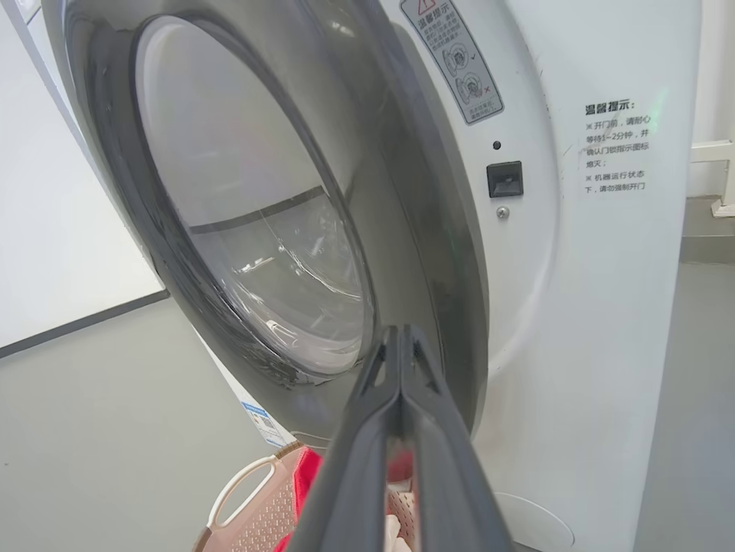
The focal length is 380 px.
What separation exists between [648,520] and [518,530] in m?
0.16

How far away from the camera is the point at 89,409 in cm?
94.0

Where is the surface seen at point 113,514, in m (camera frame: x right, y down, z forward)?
(-0.437, 0.409, 0.646)

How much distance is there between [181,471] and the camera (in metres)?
0.69

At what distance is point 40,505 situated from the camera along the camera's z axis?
702 millimetres

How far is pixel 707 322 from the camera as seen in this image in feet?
1.97

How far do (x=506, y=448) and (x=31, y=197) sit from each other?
63.06 inches

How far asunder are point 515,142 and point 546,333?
0.12m

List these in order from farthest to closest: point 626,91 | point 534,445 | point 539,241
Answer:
point 534,445, point 539,241, point 626,91

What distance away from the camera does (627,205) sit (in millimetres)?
181

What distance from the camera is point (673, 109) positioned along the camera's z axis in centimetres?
15.3

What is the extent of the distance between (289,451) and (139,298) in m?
1.22

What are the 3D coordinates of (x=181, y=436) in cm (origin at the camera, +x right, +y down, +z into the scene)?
(-37.4, 32.4, 76.8)

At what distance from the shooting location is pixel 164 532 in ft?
1.92

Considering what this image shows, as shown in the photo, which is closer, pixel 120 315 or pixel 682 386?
pixel 682 386

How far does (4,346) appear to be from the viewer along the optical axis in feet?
4.40

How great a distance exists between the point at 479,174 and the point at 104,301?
156.4 cm

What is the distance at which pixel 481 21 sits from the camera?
0.611 feet

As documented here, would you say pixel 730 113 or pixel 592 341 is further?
pixel 730 113

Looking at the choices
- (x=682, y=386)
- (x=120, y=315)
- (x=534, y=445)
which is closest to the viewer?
(x=534, y=445)

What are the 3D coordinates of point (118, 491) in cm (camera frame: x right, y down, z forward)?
(-45.3, 39.2, 68.5)

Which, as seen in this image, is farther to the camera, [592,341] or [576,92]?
[592,341]
